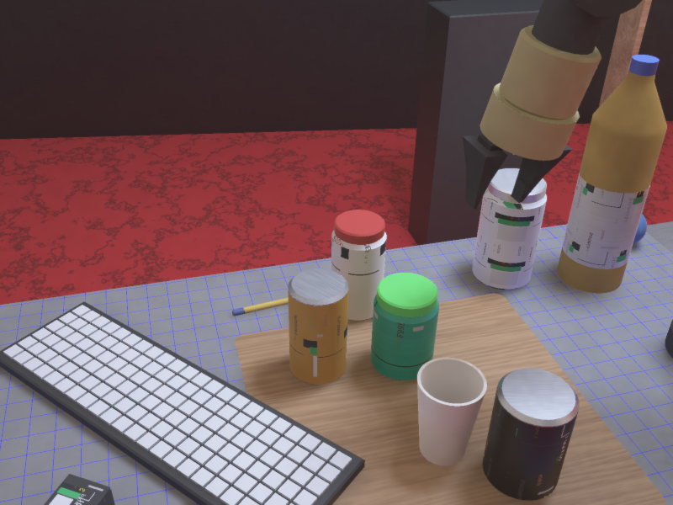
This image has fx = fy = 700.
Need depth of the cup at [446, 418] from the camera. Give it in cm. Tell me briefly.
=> About 66.4 cm from the camera.
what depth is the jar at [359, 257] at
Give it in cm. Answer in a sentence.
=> It's roughly 84.2 cm from the lens.
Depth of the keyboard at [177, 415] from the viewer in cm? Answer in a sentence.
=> It's roughly 73.9 cm from the lens.
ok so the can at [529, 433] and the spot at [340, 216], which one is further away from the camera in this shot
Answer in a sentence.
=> The spot at [340, 216], it's more distant.
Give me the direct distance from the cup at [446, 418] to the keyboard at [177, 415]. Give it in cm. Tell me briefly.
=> Roughly 28.1 cm.
